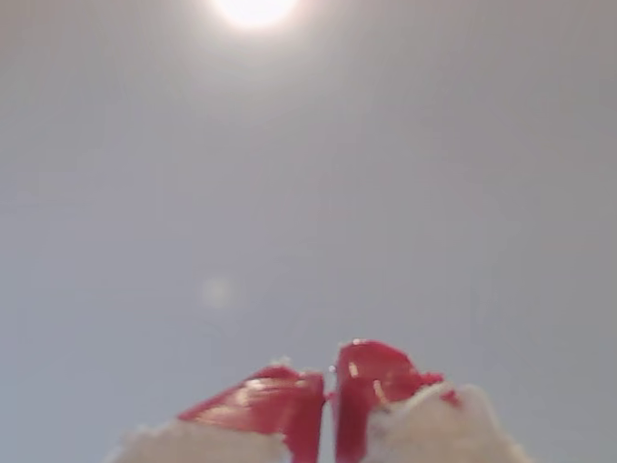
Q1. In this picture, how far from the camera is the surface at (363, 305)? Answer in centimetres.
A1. 131cm

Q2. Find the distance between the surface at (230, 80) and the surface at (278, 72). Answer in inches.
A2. 2in

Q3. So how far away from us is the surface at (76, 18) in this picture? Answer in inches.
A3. 54in

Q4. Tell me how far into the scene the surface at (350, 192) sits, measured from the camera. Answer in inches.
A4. 52in

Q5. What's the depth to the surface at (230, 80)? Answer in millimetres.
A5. 1349mm

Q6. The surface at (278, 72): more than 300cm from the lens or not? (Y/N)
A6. N

